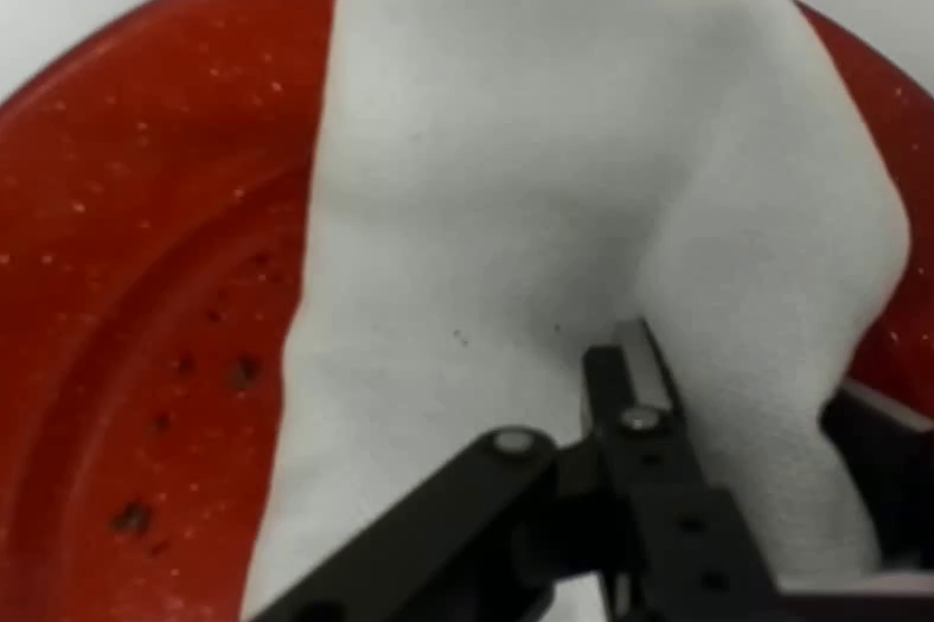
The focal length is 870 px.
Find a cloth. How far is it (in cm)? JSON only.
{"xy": [595, 161], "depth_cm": 15.7}
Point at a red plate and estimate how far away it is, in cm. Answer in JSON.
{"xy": [26, 463], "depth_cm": 16.6}
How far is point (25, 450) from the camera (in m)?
0.166
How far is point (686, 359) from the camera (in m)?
0.145
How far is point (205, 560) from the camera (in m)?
0.182
